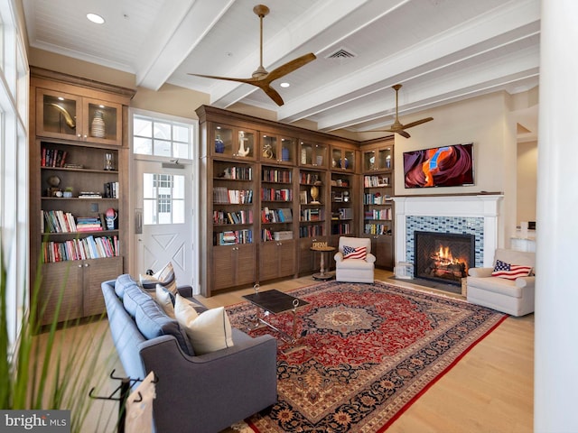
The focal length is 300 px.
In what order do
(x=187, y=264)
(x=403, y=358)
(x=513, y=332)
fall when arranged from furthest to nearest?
(x=187, y=264)
(x=513, y=332)
(x=403, y=358)

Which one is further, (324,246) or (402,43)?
(324,246)

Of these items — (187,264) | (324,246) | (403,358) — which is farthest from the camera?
(324,246)

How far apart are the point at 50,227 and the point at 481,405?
4.59 metres

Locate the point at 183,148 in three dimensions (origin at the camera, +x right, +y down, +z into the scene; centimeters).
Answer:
(-172, -111, 495)

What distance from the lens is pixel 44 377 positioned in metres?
0.61

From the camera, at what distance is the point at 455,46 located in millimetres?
3268

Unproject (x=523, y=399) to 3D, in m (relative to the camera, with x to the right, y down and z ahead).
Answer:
(1.77, 1.38, 2.29)

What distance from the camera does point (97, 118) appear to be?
384 centimetres

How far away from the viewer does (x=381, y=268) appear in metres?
6.83

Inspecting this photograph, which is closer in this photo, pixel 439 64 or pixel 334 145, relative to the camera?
pixel 439 64

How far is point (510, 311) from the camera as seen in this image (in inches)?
154

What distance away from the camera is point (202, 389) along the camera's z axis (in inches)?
70.5

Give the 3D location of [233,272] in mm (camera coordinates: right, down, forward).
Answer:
(-937, 952, 5121)

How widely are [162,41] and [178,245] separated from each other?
2.87 metres

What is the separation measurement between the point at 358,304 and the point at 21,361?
13.7 feet

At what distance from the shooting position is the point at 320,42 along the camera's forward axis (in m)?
3.15

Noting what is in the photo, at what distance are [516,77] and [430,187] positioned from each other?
2211mm

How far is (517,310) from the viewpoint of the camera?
386 centimetres

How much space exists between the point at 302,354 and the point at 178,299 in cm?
141

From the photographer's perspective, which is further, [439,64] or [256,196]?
[256,196]

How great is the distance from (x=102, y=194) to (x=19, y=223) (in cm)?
116

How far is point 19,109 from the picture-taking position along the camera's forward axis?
2924 mm
